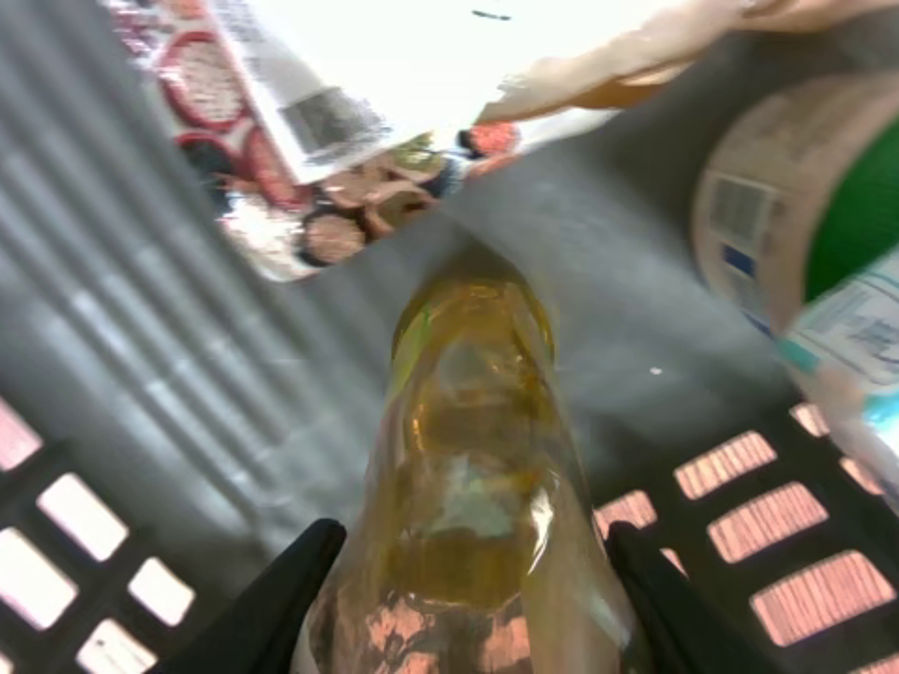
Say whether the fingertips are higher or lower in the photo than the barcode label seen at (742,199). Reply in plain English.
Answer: The fingertips are lower in the photo.
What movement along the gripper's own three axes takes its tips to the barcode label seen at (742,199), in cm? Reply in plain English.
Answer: For the tool tip to get to the barcode label seen at (742,199), move it 6.1 cm to the right, 4.1 cm up and 6.4 cm forward.
